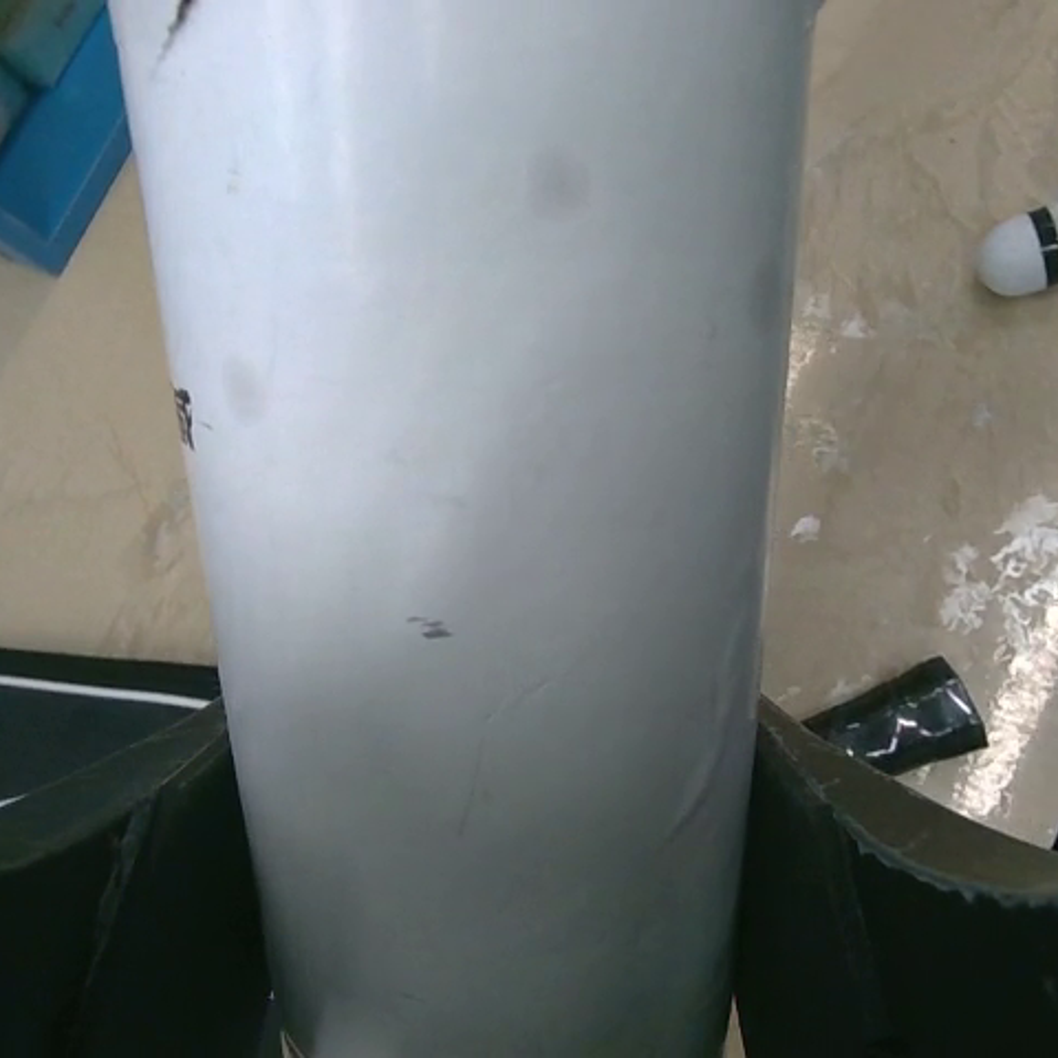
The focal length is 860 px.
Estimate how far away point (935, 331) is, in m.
0.305
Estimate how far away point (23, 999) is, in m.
0.061
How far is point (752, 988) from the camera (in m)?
0.105
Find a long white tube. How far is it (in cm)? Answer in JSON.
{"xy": [472, 241], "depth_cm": 6.1}
